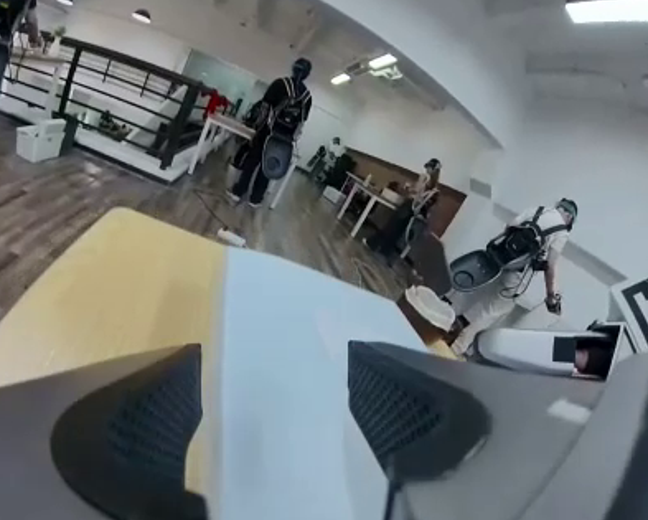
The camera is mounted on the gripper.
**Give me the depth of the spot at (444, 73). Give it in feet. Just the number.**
7.2

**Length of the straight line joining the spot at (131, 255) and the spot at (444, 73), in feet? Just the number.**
10.5

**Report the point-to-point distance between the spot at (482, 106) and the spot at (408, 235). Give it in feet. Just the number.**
6.8

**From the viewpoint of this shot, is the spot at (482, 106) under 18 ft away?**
yes

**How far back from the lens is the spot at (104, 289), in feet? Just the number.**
0.6

